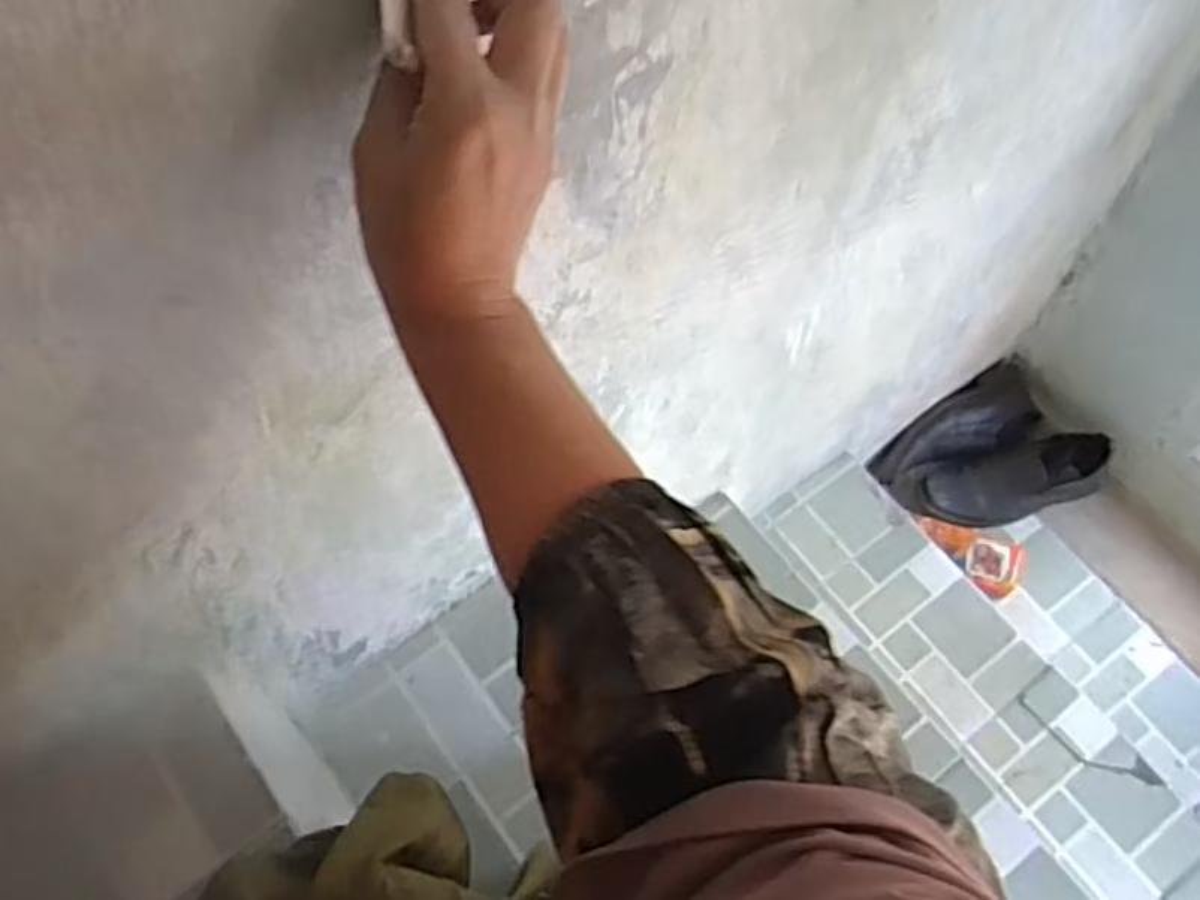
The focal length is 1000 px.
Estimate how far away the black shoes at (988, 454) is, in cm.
148.6
